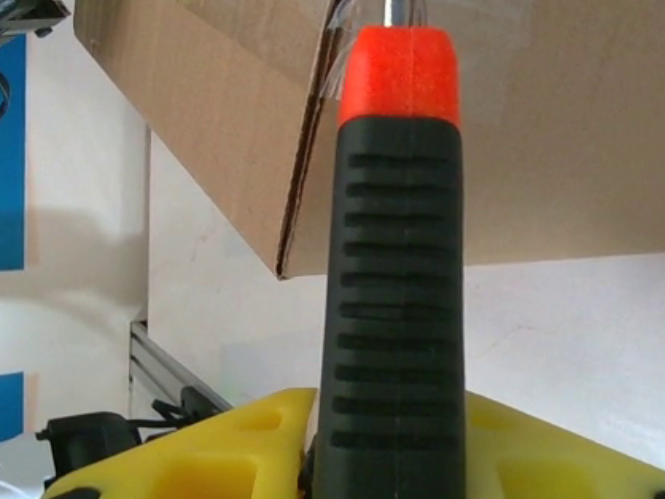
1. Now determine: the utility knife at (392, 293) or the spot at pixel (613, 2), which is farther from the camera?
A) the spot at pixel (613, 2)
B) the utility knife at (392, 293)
A
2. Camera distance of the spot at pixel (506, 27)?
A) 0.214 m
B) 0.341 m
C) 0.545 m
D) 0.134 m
D
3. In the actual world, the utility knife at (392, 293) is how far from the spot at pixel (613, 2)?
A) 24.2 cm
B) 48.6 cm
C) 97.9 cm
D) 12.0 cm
D
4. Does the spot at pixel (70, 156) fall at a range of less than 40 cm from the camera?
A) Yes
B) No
B
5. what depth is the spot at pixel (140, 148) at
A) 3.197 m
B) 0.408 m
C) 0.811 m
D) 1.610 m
C
